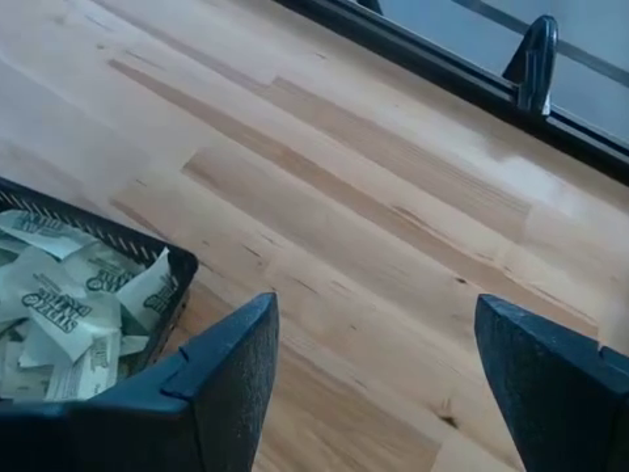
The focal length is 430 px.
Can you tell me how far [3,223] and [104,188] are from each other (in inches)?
2.82

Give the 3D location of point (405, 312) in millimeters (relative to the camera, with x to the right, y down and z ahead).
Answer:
(60, 50, 274)

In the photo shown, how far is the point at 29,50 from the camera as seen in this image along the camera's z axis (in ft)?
1.167

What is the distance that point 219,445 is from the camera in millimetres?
69

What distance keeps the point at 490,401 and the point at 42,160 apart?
344 mm

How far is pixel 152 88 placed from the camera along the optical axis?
1.127ft

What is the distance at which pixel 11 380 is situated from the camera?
0.721 feet

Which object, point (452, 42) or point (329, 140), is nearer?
point (329, 140)

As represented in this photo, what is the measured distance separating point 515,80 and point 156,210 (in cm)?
31.9

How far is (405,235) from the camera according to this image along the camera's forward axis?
0.297 meters

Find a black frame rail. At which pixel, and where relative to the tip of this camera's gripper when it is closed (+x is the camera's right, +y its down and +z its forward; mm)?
(598,144), offset (201, -89, 204)

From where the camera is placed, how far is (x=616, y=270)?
0.287 meters

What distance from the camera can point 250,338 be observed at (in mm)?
84

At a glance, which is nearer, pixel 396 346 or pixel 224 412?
pixel 224 412

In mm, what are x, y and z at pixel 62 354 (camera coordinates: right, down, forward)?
(-125, 59, 220)

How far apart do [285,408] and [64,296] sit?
0.132m

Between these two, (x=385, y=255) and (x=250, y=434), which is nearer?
(x=250, y=434)

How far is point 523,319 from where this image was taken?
0.279 ft
